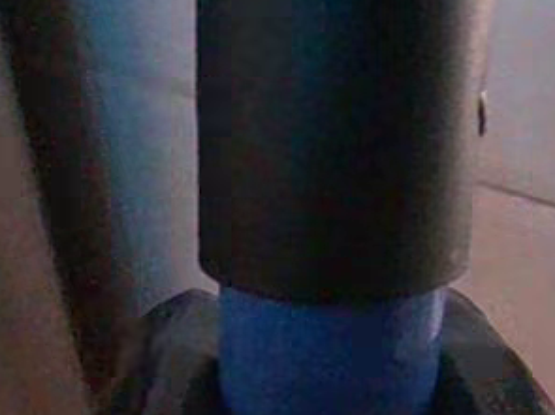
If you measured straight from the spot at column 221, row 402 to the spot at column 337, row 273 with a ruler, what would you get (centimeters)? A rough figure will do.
2

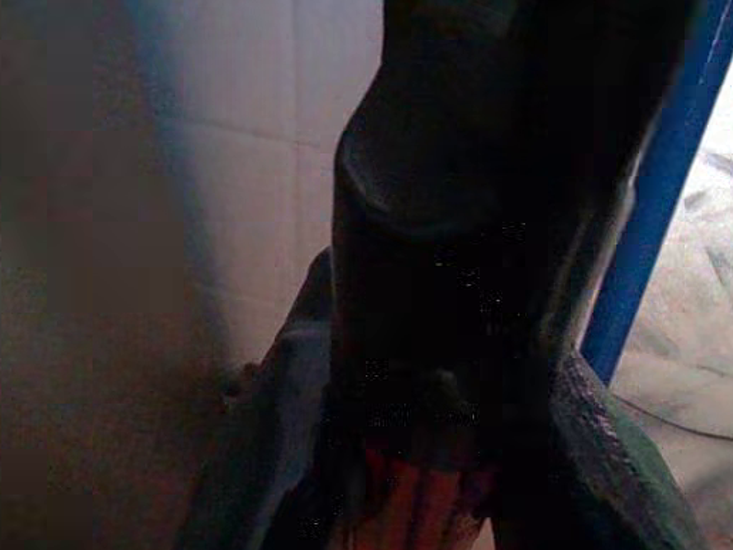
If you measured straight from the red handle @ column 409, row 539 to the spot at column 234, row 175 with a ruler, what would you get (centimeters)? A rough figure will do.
50

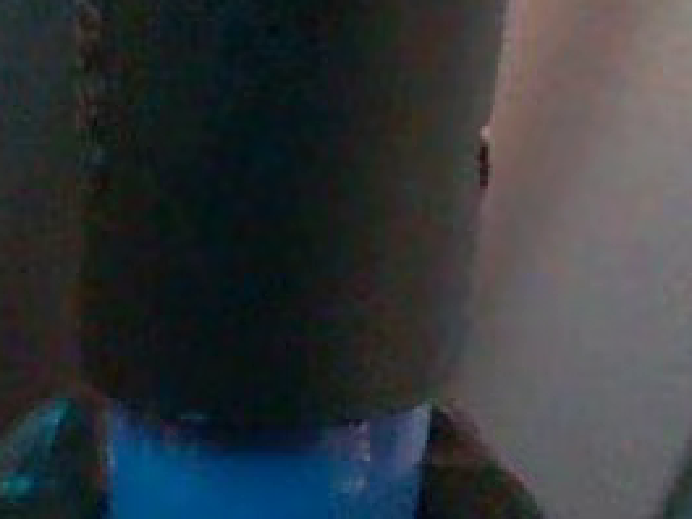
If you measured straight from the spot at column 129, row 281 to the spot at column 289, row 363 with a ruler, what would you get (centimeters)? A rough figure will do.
1

